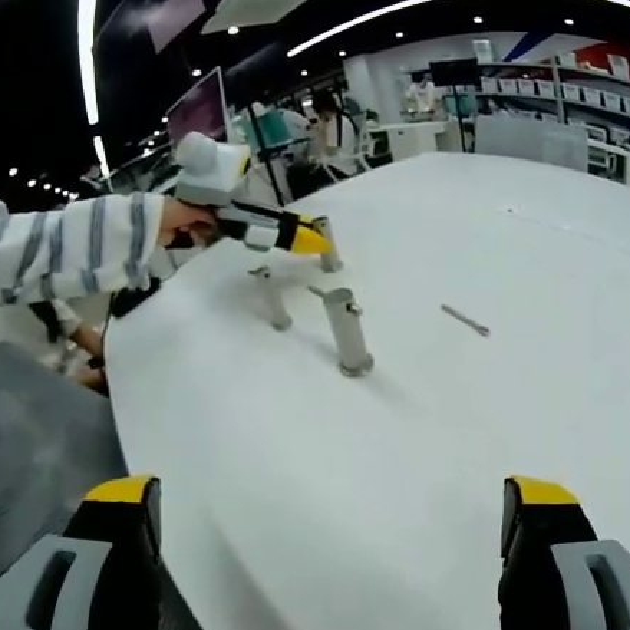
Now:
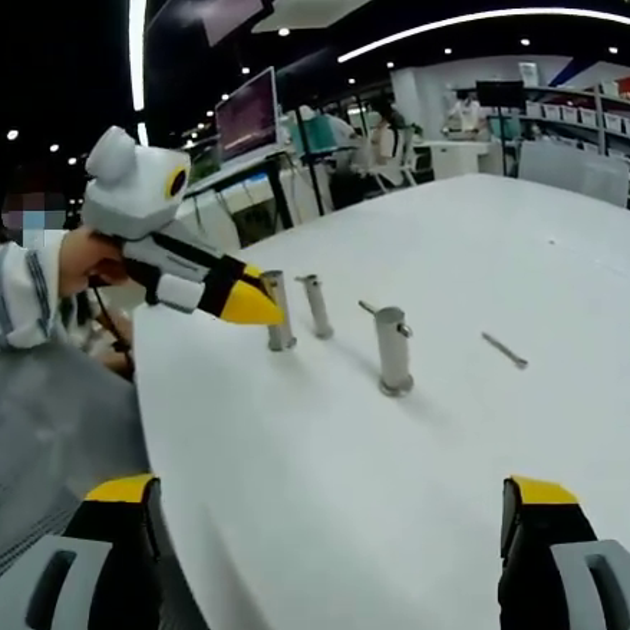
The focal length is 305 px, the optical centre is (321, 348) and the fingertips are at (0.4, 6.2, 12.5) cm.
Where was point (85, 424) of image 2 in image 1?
[69, 442]
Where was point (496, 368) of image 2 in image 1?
[457, 339]
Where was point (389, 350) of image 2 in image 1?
[343, 331]
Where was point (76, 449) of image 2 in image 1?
[64, 464]
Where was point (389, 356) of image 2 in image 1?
[344, 337]
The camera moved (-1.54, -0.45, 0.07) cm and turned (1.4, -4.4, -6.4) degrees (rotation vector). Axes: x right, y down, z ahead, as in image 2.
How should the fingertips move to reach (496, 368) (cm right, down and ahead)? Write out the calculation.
In image 1: (457, 339)
Lens distortion: too large to triangulate
Depth by eye ~ 21.5 cm
Right of the camera ~ 14.0 cm
Down from the camera ~ 1.6 cm
From the fingertips = (right, down, depth) - fingertips = (14.0, 1.6, 21.5) - (0.4, 6.2, 12.5) = (13.6, -4.6, 9.0) cm
Between the fingers? no
